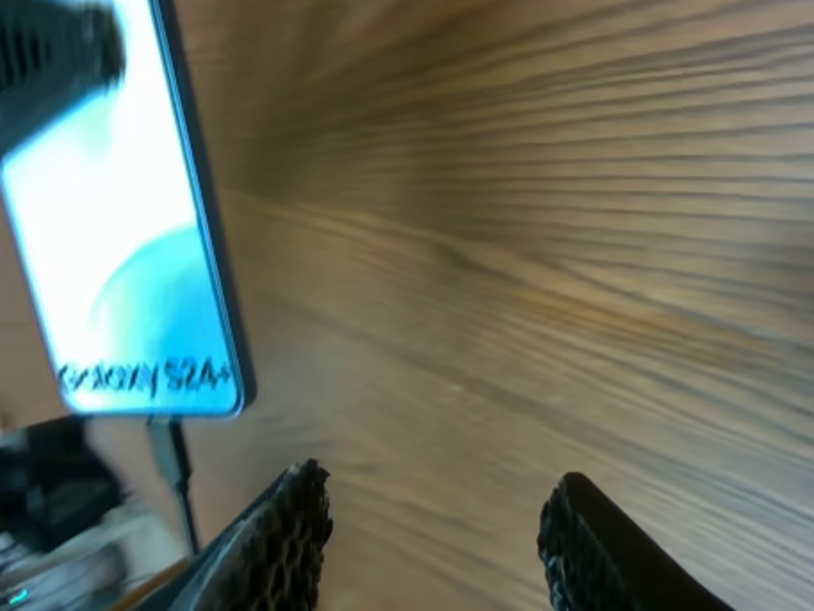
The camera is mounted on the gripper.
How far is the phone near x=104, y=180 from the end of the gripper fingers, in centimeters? 12.9 centimeters
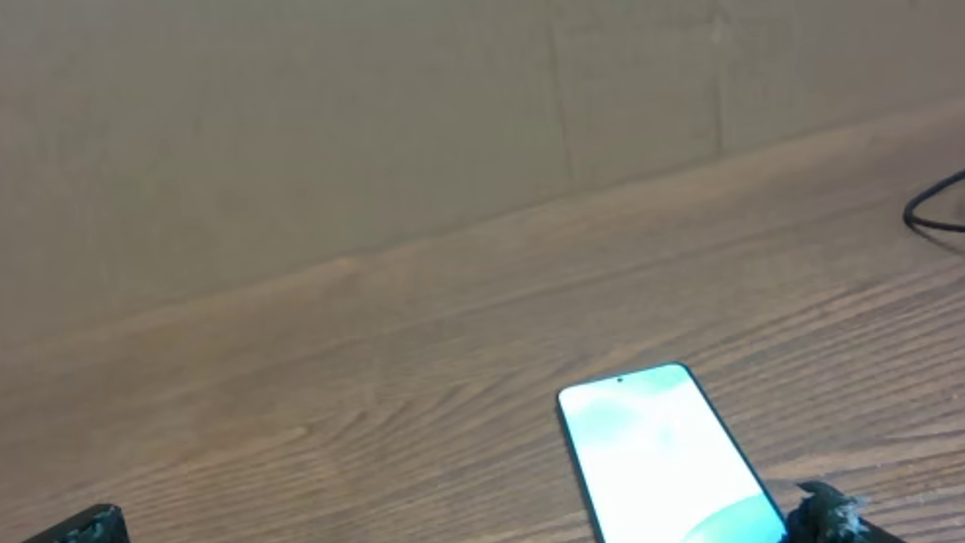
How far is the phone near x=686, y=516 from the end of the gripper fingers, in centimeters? 21.6 centimeters
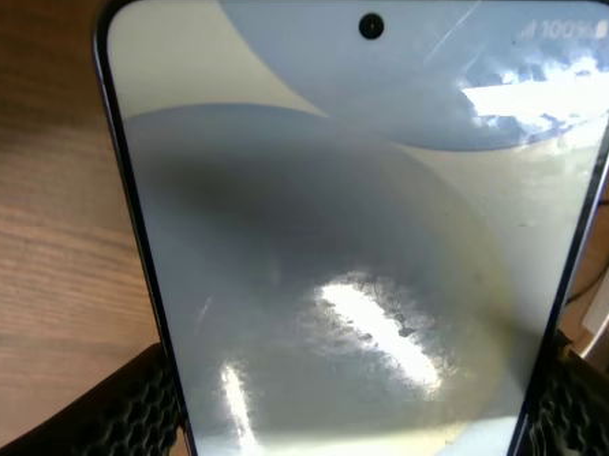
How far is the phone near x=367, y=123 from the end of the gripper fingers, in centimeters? 5.5 centimeters
